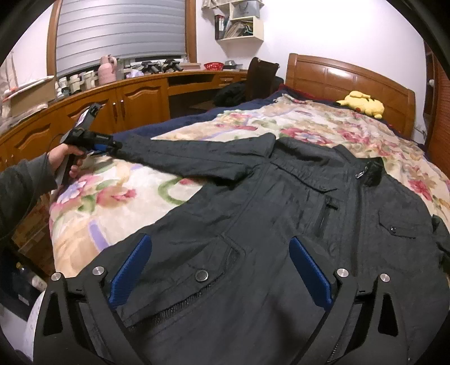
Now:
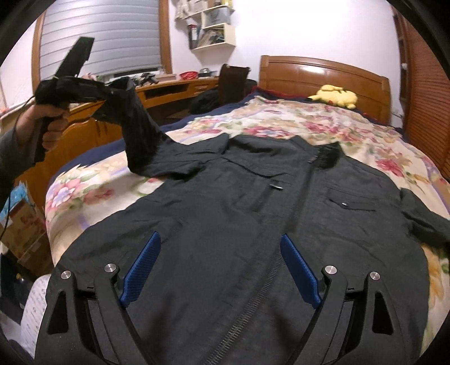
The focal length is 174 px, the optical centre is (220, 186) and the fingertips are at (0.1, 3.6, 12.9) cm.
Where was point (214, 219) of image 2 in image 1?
[278, 246]
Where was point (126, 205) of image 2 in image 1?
[157, 216]
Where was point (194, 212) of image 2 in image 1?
[251, 235]
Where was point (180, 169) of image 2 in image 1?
[224, 172]
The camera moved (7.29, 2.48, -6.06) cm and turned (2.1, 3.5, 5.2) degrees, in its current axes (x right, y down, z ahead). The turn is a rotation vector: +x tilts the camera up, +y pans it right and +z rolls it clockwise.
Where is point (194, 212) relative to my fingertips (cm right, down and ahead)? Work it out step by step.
In image 1: (251, 235)
Lens distortion: small
With the camera's turn undone = (251, 235) rotated by (-2.1, -3.5, -5.2) degrees = (245, 239)
Parallax in x = 245 − 194 = 51 px
Pixels from centre = 245 − 220 = 25 px
Depth = (focal length × move right − pixels from centre × move ahead) ÷ parallax = (174 × 7.29 − 25 × (-6.06)) ÷ 51 = (1268.46 − (-151.5)) ÷ 51 = 1419.96 ÷ 51 = 27.8 cm
Right of the camera = (x − centre x) × depth ÷ focal length = (194 − 220) × 27.8 ÷ 174 = -4.2 cm
Down from the camera = (y − centre y) × depth ÷ focal length = (212 − 186) × 27.8 ÷ 174 = 4.2 cm
From the fingertips = (right, down, depth) − fingertips = (-4.2, 4.2, 27.8) − (0.1, 3.6, 12.9) = (-4.3, 0.6, 14.9) cm
Between the fingers? no
